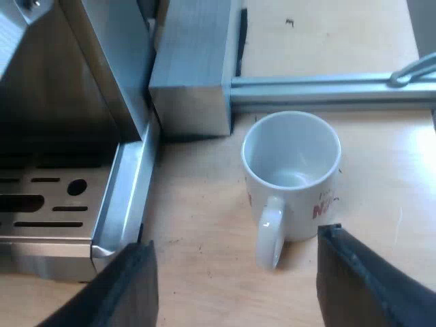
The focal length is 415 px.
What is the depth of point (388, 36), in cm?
53.5
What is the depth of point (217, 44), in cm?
44.9
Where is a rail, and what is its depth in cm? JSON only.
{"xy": [327, 88], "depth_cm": 45.9}
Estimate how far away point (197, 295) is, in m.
0.377
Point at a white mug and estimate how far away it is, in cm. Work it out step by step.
Position in the image: (293, 170)
Opposite edges: (284, 112), (304, 239)
Apparent size = sqrt((304 - 284)^2 + (239 - 112)^2) = 129 px
Actual size ≈ 12.1 cm
Depth = focal length * actual size / apparent size = 415 * 12.1 / 129 = 38.9 cm
